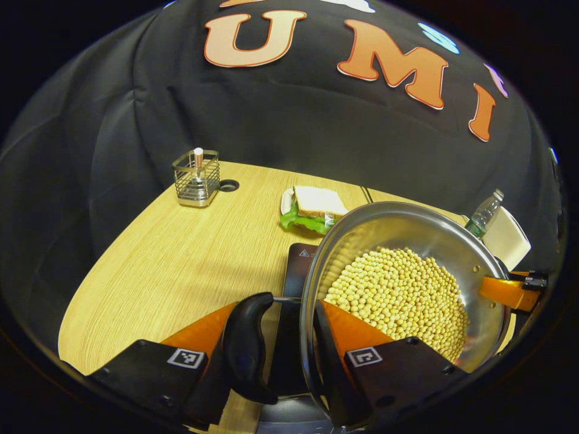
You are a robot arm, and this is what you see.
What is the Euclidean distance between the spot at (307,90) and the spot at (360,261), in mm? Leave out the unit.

383

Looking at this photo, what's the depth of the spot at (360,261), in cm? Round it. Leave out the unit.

20

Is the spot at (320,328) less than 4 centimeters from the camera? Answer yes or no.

No

